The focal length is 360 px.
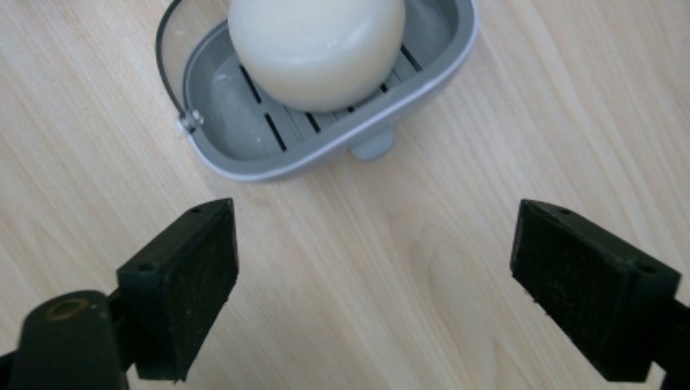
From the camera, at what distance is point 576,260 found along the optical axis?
0.243 ft

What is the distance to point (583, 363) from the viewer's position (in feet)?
0.709

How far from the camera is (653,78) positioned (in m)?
0.196

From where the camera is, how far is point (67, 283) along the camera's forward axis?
20.5 cm

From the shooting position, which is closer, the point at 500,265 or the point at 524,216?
the point at 524,216

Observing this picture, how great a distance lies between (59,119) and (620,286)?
0.252m

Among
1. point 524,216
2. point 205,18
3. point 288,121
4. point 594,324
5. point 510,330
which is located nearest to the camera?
point 594,324

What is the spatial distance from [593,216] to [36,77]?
1.059 ft

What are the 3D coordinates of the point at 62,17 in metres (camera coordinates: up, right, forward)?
(0.095, -0.151, 0.188)

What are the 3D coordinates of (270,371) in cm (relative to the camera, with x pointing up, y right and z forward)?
(-10.7, -4.4, 21.3)

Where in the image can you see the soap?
[316, 43]

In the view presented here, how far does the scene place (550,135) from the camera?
0.653 feet

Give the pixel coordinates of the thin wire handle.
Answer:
(158, 52)

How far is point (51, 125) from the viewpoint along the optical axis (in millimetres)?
194

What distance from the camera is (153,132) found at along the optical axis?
195 millimetres

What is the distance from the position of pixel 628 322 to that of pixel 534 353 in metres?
0.179

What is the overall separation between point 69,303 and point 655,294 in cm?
10.4

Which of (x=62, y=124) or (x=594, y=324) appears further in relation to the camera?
(x=62, y=124)

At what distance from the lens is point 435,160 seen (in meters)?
0.200
